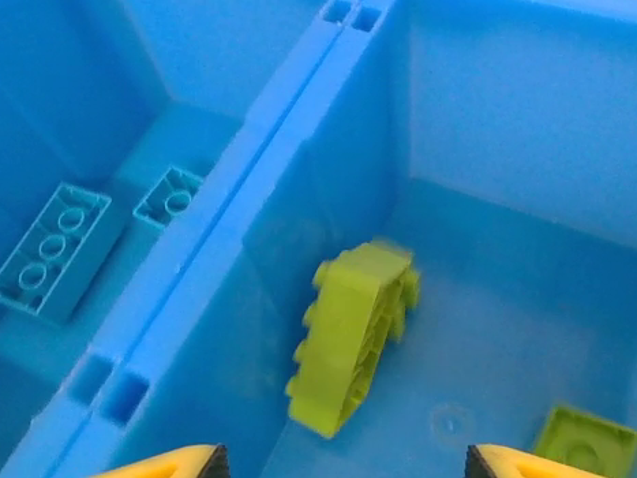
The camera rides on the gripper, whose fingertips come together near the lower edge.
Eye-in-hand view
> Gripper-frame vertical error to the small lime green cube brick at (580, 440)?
down 7.4 cm
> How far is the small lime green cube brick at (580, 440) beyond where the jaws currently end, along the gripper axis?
approx. 8.4 cm
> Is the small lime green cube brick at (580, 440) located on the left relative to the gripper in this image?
no
